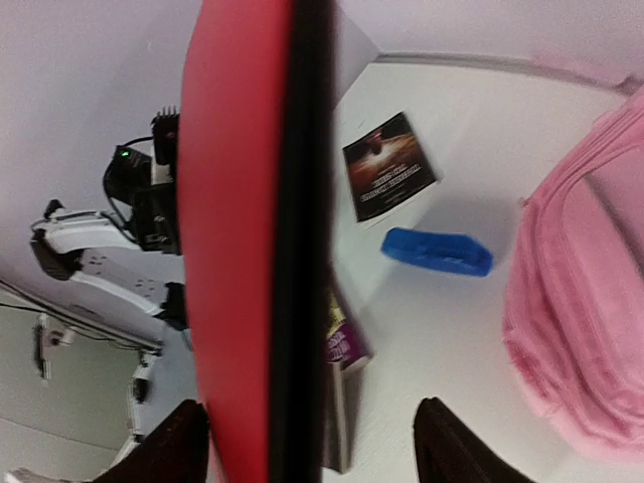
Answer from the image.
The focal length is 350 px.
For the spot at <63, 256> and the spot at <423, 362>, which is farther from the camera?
the spot at <63, 256>
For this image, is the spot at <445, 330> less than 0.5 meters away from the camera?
yep
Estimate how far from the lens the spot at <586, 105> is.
approximately 0.358 meters
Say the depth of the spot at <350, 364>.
approximately 0.446 meters
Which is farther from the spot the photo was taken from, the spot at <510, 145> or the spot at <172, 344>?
the spot at <172, 344>
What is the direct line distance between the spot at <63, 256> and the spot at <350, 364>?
approximately 0.507 meters
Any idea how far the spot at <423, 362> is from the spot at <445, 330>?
approximately 0.048 meters
